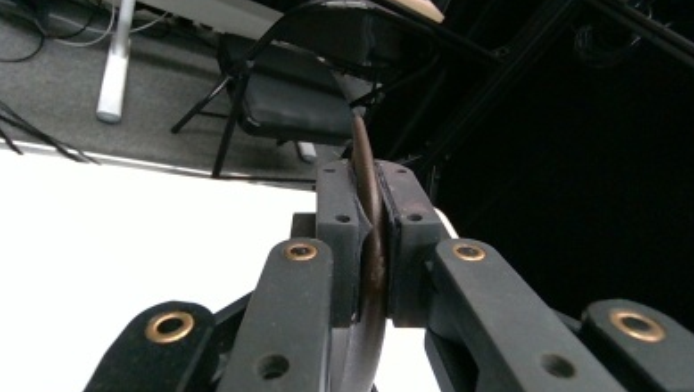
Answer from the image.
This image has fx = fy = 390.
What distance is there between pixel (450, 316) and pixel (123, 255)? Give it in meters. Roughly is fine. ~0.30 m
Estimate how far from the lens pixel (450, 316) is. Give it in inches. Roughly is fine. ~3 in
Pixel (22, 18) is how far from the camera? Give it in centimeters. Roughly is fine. ~131 cm
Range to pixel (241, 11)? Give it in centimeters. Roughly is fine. ~143 cm
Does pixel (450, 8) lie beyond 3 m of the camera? no
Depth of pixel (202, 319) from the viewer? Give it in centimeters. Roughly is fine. ~6 cm
